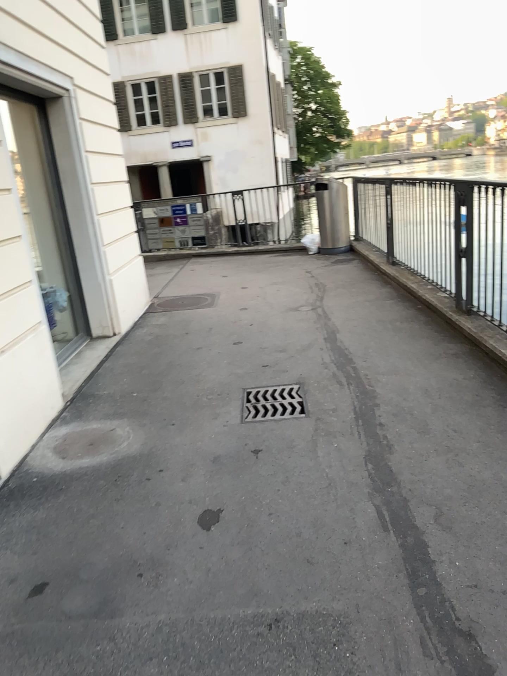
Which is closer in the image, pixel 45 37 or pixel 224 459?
pixel 224 459

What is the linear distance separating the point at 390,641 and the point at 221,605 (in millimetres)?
554

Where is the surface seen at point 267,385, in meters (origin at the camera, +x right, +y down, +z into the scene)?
(0.08, 0.33, 3.79)

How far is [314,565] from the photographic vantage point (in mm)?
2010

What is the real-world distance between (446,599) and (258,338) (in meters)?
3.23

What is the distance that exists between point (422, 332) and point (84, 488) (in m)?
2.89

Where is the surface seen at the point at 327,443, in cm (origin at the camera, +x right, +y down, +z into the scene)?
(38, 55, 290)

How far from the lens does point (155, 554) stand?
85.1 inches

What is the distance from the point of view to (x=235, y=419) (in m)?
3.31

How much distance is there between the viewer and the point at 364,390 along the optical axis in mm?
3510

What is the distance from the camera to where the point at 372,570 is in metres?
1.95

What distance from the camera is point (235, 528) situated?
2273mm

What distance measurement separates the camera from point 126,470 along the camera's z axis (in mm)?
2820

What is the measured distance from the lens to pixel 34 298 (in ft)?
11.3

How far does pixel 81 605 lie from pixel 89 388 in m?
2.20

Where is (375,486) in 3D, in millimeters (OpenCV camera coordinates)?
(526, 654, 2461)

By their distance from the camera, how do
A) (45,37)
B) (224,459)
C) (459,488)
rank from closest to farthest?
1. (459,488)
2. (224,459)
3. (45,37)

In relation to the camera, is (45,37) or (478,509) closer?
(478,509)

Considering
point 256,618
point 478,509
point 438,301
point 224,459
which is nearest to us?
point 256,618

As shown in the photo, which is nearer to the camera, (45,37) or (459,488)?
(459,488)

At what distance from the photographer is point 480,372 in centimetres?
354

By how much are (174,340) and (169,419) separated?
1.67m

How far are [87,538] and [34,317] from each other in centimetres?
161
